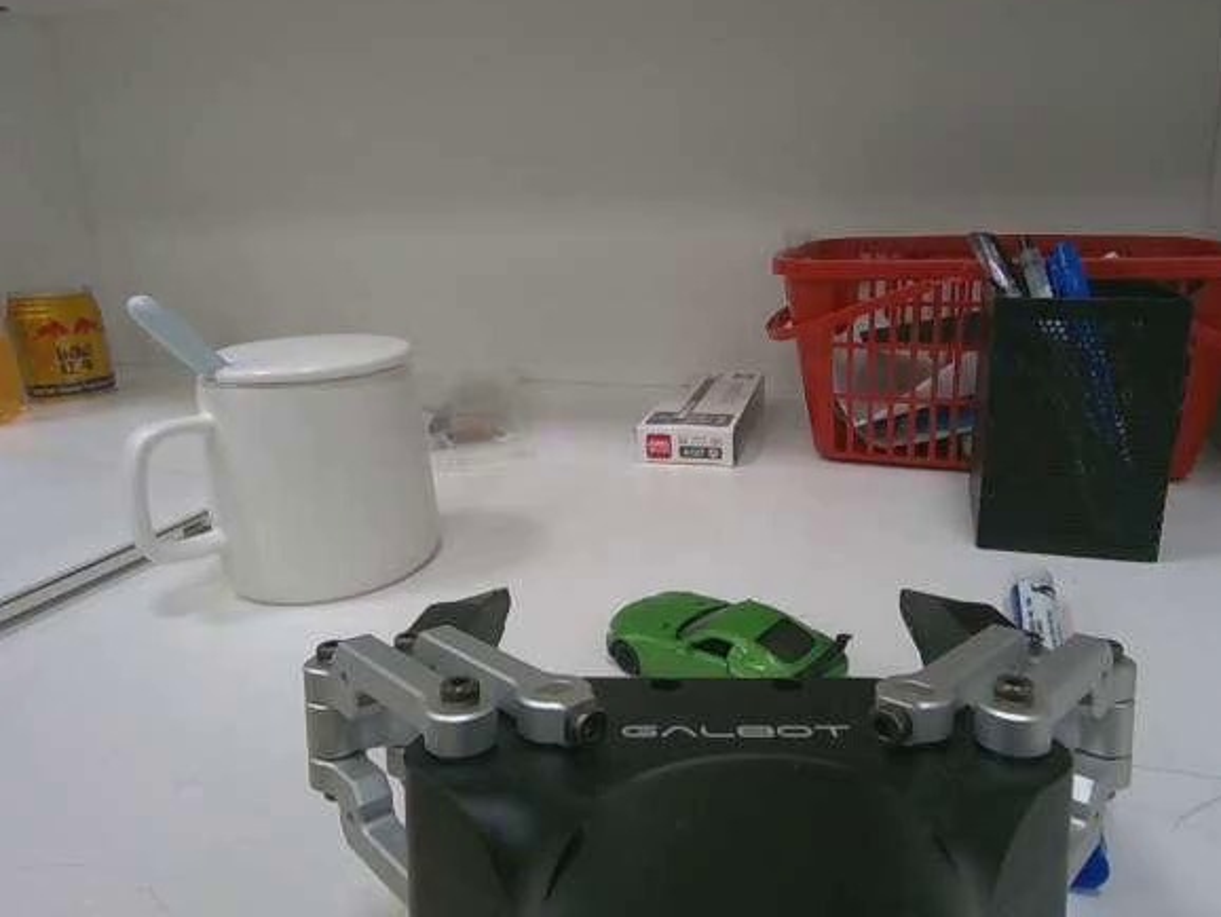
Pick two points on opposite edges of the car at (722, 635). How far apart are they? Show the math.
True size ≈ 7.1 cm
Edge pixels: (607, 635), (827, 635)
Apparent size = 827 - 607 = 220 px
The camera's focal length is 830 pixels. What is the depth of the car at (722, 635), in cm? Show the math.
Distance from the camera = focal length · true size / apparent size = 830 · 7.1 / 220 = 26.8 cm
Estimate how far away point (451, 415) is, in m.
0.546
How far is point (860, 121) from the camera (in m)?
0.572
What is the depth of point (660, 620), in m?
0.272
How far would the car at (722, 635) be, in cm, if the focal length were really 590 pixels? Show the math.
Distance from the camera = focal length · true size / apparent size = 590 · 7.1 / 220 = 19.0 cm
